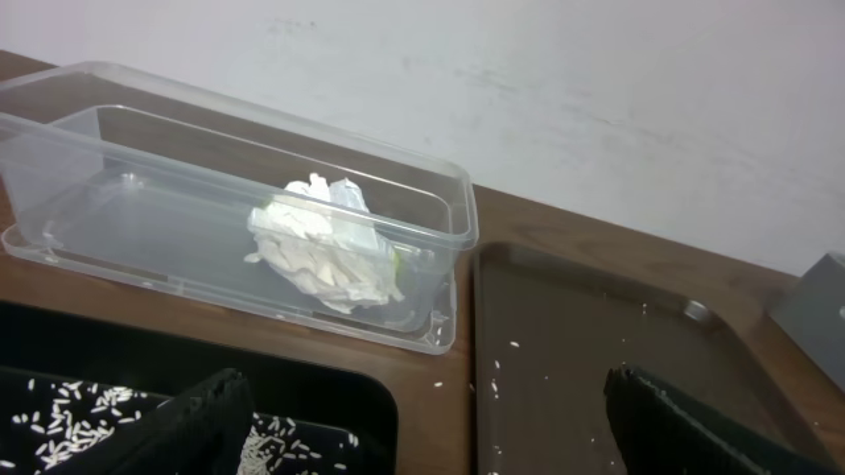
Distance from the claw tips to the black tray seen at (x=60, y=347) is estimated at 9.4 inches.
